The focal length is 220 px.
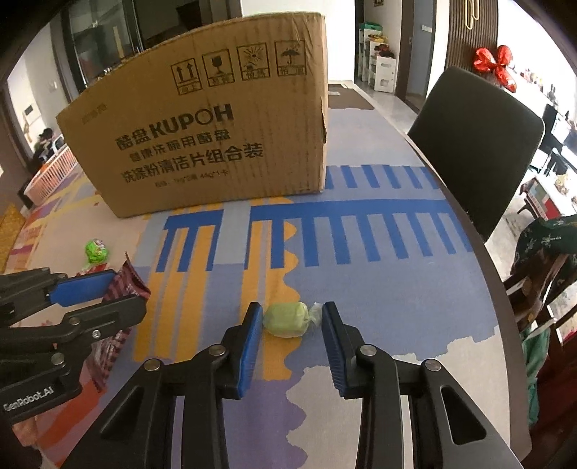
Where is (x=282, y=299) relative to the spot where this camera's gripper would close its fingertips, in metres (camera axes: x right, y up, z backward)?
(-0.007, 0.004, -0.012)

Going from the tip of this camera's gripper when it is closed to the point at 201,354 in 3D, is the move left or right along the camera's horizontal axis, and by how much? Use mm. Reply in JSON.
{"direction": "left", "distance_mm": 35}

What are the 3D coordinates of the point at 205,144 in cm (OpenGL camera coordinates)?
(-6.2, 7.5, -14.0)

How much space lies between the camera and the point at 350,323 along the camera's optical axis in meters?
0.129

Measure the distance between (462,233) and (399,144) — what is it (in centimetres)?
14.9

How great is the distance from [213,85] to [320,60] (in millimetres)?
65

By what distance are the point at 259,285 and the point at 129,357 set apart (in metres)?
0.117

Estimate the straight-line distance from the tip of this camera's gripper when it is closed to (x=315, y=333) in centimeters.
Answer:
2.0

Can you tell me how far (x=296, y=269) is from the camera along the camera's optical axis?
15.3 cm

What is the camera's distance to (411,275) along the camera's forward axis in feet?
0.468

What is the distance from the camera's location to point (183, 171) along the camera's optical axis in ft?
0.518

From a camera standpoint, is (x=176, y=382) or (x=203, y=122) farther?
(x=203, y=122)

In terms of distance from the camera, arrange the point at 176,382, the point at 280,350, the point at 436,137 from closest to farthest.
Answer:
the point at 176,382
the point at 280,350
the point at 436,137

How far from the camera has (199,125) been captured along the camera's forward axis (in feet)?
0.411

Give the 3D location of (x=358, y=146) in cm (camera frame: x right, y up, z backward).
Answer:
(8.0, 12.3, -24.0)

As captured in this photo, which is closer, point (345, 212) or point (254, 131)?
point (254, 131)

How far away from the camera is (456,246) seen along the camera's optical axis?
0.152 m

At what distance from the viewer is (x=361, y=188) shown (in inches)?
7.68

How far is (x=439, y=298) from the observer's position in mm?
130

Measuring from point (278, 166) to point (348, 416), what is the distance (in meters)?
0.176

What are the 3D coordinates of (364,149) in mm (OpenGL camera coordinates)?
(85, 117, -235)

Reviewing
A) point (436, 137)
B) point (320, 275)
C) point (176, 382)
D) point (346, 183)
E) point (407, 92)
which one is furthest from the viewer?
point (407, 92)

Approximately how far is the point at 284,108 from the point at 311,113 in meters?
0.018

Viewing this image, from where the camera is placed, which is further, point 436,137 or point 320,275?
point 436,137

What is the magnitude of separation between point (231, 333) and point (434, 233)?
6.73 inches

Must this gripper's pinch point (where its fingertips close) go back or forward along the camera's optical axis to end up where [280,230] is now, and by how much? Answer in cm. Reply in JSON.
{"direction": "forward", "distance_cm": 4.5}

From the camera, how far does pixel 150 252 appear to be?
171 mm
